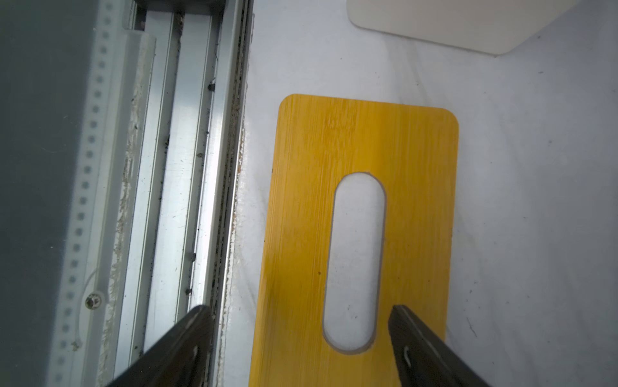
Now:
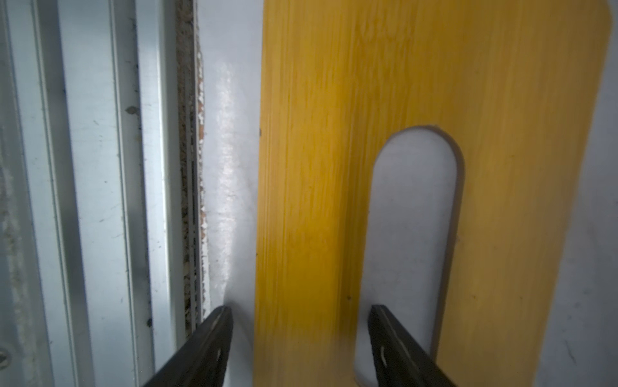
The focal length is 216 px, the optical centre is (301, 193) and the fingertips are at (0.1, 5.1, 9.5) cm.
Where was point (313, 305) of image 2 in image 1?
[297, 276]
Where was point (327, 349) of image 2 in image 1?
[305, 309]
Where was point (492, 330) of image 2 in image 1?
[413, 303]
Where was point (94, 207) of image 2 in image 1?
[171, 208]
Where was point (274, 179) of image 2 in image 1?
[278, 197]
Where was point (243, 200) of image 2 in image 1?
[259, 209]
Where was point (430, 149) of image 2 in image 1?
[368, 185]
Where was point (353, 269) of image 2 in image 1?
[322, 254]
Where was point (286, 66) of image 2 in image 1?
[288, 138]
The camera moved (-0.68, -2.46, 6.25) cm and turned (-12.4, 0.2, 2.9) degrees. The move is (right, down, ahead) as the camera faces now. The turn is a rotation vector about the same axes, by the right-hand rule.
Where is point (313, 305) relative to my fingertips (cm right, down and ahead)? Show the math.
Same point in image 1: (297, 276)
Lens distortion: small
With the camera's turn undone = (297, 276) rotated by (12.4, -0.2, -2.9) degrees = (299, 226)
Shift in y = 226 - 305 = -79 px
Pixels from centre = 226 - 193 = 33 px
Depth = (focal length · move down - pixels from centre · move ahead) / shift = (216 · (-2.46) - 33 · 6.25) / (-79) = (-531.36 - 206.25) / (-79) = -737.61 / (-79) = 9.3 cm
Right of the camera ≈ 0.6 cm
Down from the camera ≈ 4.5 cm
Offset = (right, down, depth) - fingertips = (0.6, 4.5, 9.3) - (0.1, 5.1, 9.5) = (0.5, -0.6, -0.2) cm
Would closing now pinch that exact spot? yes
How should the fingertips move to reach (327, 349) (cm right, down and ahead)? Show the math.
Same point in image 1: (305, 309)
Lens distortion: small
With the camera's turn undone = (305, 309) rotated by (12.4, -0.2, -2.9) degrees = (308, 254)
Shift in y = 254 - 349 = -95 px
Pixels from centre = 254 - 193 = 61 px
Depth = (focal length · move down - pixels from centre · move ahead) / shift = (216 · (-2.46) - 61 · 6.25) / (-95) = (-531.36 - 381.25) / (-95) = -912.61 / (-95) = 9.6 cm
Right of the camera ≈ 1.2 cm
Down from the camera ≈ 6.4 cm
Offset = (right, down, depth) - fingertips = (1.2, 6.4, 9.6) - (0.1, 5.1, 9.5) = (1.1, 1.3, 0.1) cm
Would closing now pinch that exact spot? maybe
